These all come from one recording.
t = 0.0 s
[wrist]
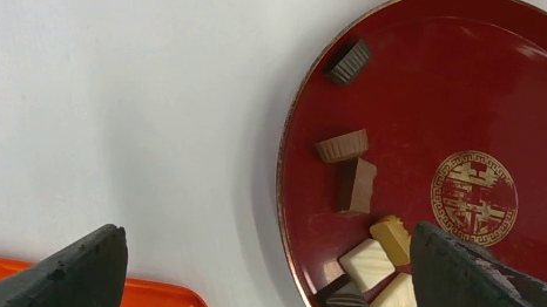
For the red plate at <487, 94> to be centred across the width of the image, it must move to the left.
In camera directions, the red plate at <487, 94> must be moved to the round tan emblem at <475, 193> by 0.017 m to the left, 0.074 m down and 0.019 m back.
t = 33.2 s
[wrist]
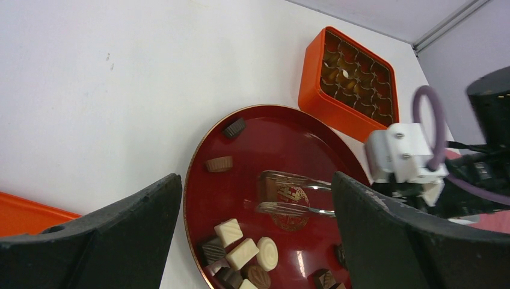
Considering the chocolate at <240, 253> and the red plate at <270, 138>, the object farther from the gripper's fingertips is the red plate.
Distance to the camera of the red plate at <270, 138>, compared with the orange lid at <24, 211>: farther.
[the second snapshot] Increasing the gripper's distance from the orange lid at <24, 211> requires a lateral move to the right.
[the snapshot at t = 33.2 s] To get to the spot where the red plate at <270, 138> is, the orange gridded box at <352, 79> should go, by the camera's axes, 0.161 m to the left, 0.117 m down and 0.100 m back.
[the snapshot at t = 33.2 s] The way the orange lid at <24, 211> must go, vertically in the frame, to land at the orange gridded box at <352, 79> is up.
